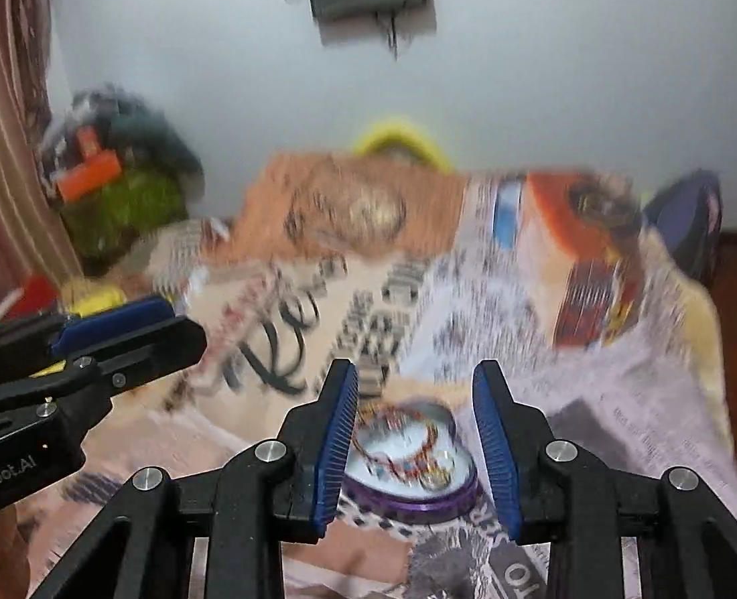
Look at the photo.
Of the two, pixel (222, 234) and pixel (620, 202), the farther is pixel (222, 234).
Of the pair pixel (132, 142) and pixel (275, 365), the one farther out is pixel (132, 142).
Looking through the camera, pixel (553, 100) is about 119.4 cm away.
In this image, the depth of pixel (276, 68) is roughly 135.7 cm.
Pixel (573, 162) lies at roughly 130.8 cm from the camera.
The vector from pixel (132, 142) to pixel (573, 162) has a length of 171.9 cm.
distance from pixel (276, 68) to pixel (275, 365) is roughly 134.4 cm
